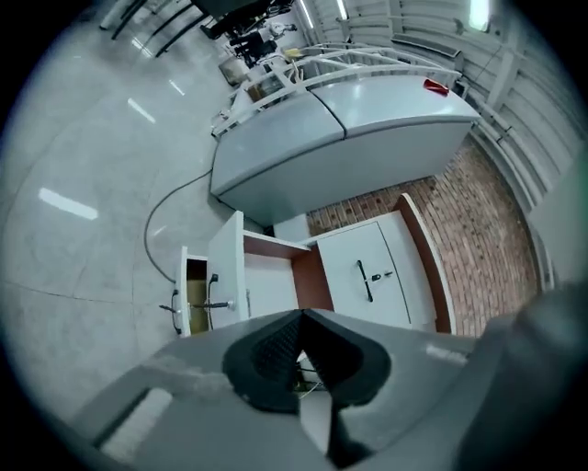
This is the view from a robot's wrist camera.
### Checking: how far is the open drawer located at (267, 281) from my camera right now?
A. 62.3 in
B. 31.1 in
C. 15.5 in
D. 124.8 in
C

### Find the difference in distance from the camera, the spot at (243, 124) versus the spot at (420, 230).
A. 3.4 in
B. 15.4 in
C. 9.3 in
D. 5.6 in
B

### Does the spot at (289, 149) or the spot at (369, 156) sit farther from the camera?
A. the spot at (289, 149)
B. the spot at (369, 156)
B

### Depth to the spot at (201, 139), please.
A. 15.5 in
B. 10.1 in
C. 23.9 in
C

### If you measured from the camera, would the spot at (275, 211) or the spot at (402, 127) be closer?
A. the spot at (275, 211)
B. the spot at (402, 127)
B

